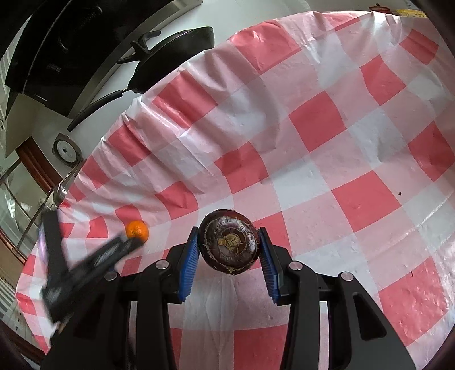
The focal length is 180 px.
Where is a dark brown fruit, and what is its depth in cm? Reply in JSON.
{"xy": [228, 240], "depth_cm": 9.9}
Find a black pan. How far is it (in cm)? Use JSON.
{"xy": [181, 46], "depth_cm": 29.7}
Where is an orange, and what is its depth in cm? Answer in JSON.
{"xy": [138, 229], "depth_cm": 25.6}
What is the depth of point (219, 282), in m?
0.15
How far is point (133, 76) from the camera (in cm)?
31.7
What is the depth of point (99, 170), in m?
0.23
